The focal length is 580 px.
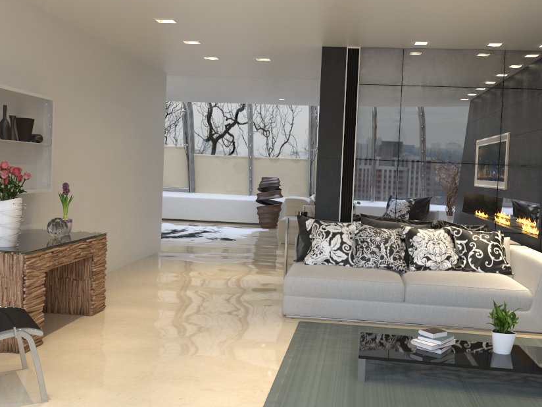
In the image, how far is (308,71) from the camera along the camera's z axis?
8.61m

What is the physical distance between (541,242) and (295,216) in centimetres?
286

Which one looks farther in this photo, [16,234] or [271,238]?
[271,238]

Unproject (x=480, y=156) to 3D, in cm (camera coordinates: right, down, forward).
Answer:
(242, -54, 665)

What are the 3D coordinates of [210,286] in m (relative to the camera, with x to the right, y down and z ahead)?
(-0.72, 0.99, 7.01)

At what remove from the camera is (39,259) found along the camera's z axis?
4.48 metres

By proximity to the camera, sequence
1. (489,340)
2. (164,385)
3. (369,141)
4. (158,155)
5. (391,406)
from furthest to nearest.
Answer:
1. (158,155)
2. (369,141)
3. (489,340)
4. (164,385)
5. (391,406)

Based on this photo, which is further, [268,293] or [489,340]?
[268,293]

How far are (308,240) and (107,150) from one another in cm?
292

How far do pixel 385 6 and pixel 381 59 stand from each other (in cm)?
170

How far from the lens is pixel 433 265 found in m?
5.97

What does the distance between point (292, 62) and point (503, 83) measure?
281cm

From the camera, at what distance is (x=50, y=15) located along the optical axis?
5.93m

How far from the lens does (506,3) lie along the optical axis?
481 cm

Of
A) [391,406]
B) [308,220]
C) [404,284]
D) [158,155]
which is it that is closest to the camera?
[391,406]

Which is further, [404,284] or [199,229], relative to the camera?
[199,229]

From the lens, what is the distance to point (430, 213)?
22.2ft

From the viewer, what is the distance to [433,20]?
5.43 meters

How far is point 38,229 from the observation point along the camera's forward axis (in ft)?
18.7

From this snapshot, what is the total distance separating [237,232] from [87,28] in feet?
23.1

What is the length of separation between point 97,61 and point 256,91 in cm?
445

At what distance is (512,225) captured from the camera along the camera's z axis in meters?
6.64

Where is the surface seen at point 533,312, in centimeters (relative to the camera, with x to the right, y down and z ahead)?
(242, 100, 532)
